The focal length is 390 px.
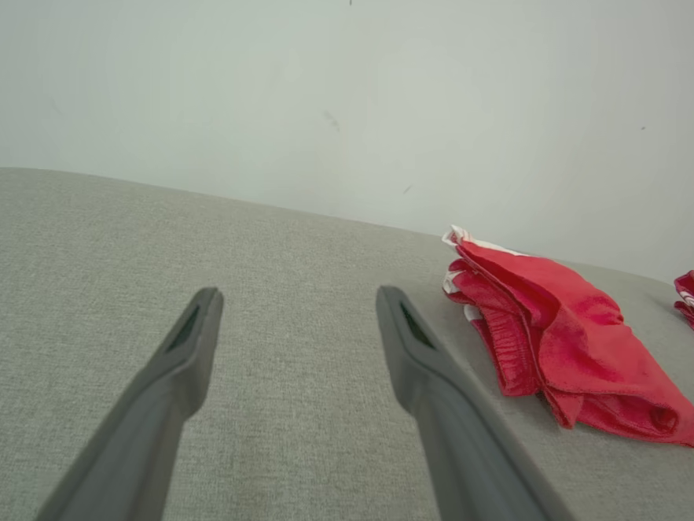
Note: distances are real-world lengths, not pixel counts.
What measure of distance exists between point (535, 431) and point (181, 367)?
0.25 m

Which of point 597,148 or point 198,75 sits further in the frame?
point 597,148

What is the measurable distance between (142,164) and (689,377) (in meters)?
0.68

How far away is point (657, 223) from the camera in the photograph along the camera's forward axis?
2.704 feet

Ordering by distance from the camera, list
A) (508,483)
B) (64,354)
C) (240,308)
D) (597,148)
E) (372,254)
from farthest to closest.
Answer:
(597,148)
(372,254)
(240,308)
(64,354)
(508,483)

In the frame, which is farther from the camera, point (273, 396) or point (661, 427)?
point (661, 427)

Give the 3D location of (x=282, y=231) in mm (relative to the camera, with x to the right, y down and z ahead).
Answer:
(-63, -28, 368)

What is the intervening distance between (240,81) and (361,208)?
28.0cm

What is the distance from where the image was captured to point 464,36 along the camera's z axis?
559 mm

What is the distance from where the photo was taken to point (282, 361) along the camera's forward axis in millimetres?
229

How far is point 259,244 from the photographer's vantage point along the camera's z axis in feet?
1.09

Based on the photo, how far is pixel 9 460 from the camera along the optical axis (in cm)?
14.2

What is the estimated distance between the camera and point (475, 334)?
0.31 meters

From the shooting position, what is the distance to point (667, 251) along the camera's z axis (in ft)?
2.87

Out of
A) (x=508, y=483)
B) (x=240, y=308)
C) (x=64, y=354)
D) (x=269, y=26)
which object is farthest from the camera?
(x=269, y=26)

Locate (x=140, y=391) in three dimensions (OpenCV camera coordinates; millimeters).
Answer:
(-37, 24, 65)

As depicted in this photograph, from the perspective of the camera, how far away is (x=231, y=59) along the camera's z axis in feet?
1.65

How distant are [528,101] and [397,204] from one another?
25.3 centimetres

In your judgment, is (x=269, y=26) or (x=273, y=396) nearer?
(x=273, y=396)

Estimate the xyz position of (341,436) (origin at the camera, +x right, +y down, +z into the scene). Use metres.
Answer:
(-0.004, 0.091, 0.205)

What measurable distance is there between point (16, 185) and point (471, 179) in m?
0.64

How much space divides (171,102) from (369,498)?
54.1 centimetres

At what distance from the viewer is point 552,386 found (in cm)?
23.8
